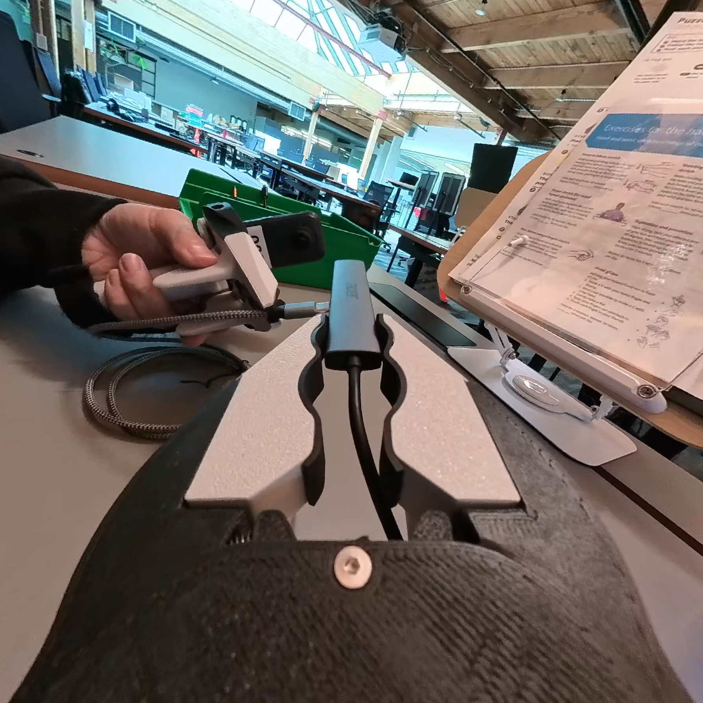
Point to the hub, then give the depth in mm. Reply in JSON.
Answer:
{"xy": [349, 307], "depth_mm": 146}

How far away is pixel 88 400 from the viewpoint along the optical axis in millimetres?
193

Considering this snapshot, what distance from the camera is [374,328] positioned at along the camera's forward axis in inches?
5.18

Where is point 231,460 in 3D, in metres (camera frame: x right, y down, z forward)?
(-0.026, 0.024, 0.071)

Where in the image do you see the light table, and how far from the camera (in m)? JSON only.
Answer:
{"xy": [36, 479], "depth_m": 0.154}

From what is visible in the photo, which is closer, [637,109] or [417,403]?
[417,403]

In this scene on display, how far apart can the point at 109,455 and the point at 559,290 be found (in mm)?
402

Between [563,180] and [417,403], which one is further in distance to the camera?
[563,180]

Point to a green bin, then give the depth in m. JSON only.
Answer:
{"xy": [343, 242], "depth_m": 0.494}

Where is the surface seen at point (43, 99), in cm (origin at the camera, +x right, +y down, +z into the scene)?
(-109.9, -90.1, 112.3)

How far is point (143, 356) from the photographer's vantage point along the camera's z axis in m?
0.250

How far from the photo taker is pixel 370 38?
427.9 centimetres

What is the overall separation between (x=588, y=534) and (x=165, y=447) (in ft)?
0.289

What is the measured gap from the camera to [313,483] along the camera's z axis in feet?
0.247

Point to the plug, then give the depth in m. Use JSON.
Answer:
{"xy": [306, 306], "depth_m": 0.160}

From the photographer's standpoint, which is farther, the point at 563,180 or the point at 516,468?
the point at 563,180

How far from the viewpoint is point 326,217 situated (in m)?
0.666

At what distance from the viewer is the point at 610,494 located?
0.990 feet

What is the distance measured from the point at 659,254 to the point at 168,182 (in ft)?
3.072

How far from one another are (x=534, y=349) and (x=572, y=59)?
269.15 inches

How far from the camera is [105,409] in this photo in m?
0.200
